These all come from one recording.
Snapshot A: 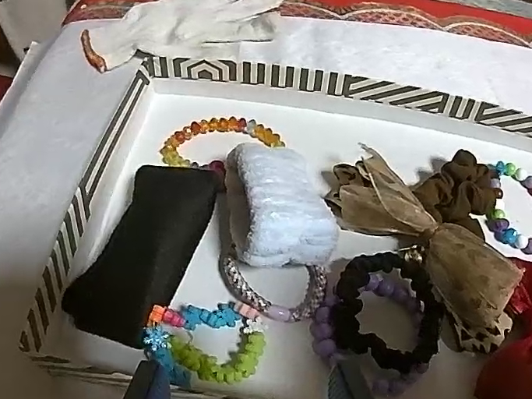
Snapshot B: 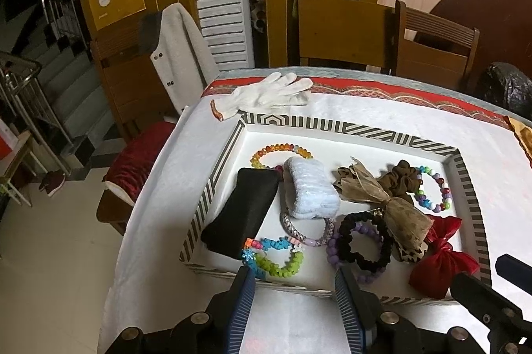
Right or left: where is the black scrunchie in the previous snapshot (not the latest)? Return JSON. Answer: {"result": "right"}
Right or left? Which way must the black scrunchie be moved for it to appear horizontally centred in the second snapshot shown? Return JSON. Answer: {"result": "left"}
